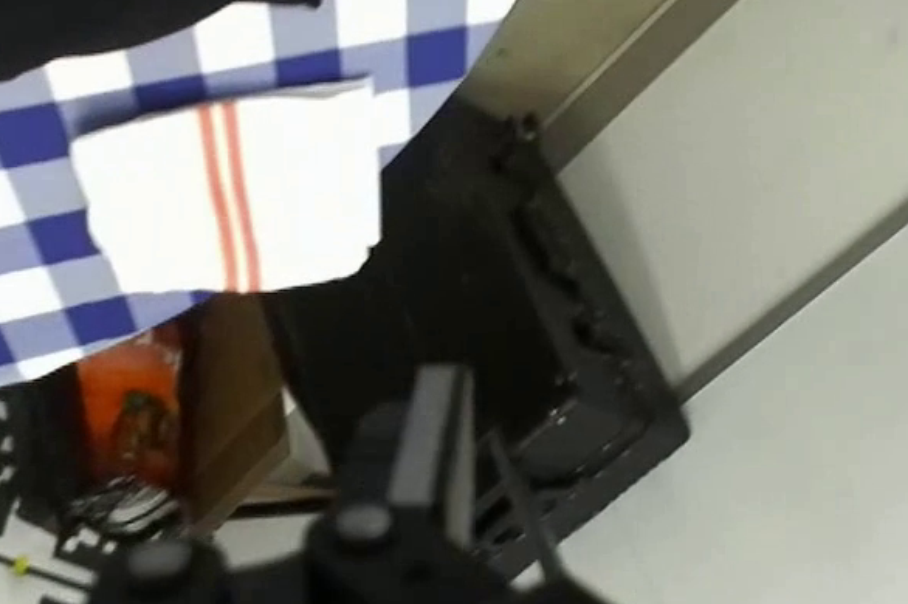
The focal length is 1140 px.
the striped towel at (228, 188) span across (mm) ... 178
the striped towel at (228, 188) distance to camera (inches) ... 28
